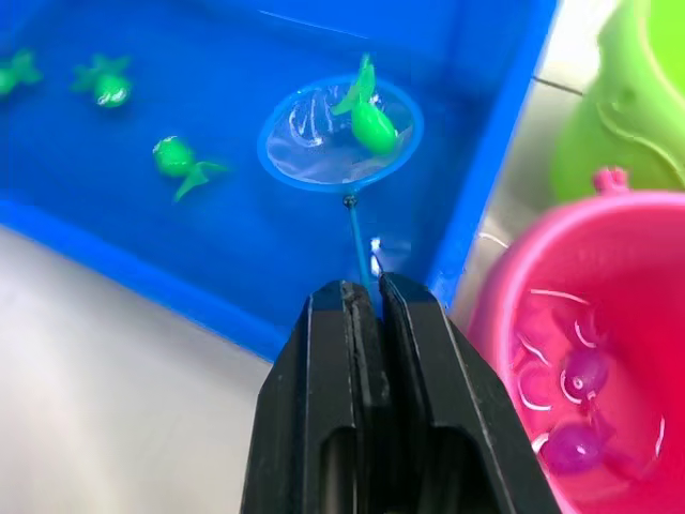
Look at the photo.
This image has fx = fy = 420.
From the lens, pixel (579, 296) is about seven inches away.
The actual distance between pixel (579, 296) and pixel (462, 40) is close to five inches.
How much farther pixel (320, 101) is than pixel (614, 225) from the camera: three inches.
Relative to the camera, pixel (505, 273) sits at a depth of four inches.
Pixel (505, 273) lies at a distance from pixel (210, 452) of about six inches.
